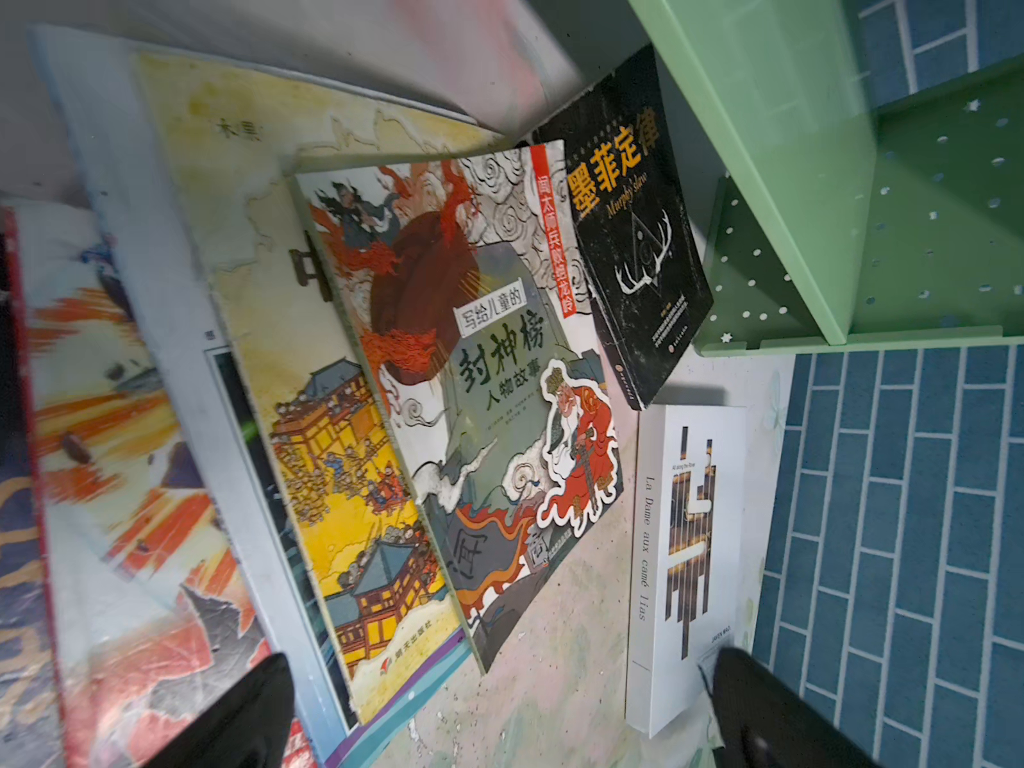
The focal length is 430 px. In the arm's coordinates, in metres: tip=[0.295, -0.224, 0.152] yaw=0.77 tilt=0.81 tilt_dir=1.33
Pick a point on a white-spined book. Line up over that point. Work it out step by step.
White-spined book: at (691, 439)
Spot straight below the gripper: (326, 546)
Offset right in the picture ~ 0.332 m
Offset up in the picture ~ 0.012 m
Picture right, in the arm's axes = (cos(yaw), sin(yaw)) = (cos(0.77), sin(0.77)) = (0.718, 0.696)
Picture up, in the arm's axes = (-sin(yaw), cos(yaw)) = (-0.696, 0.718)
Move = offset right * picture right + offset up * picture up = 0.332 * (0.718, 0.696) + 0.012 * (-0.696, 0.718) = (0.230, 0.240) m
New position = tip + move = (0.295, -0.224) + (0.230, 0.240) = (0.525, 0.016) m
Distance to move = sqrt(0.230**2 + 0.240**2) = 0.332 m
Lined up before the move (within 0.02 m)? 0.332 >= 0.02, so no
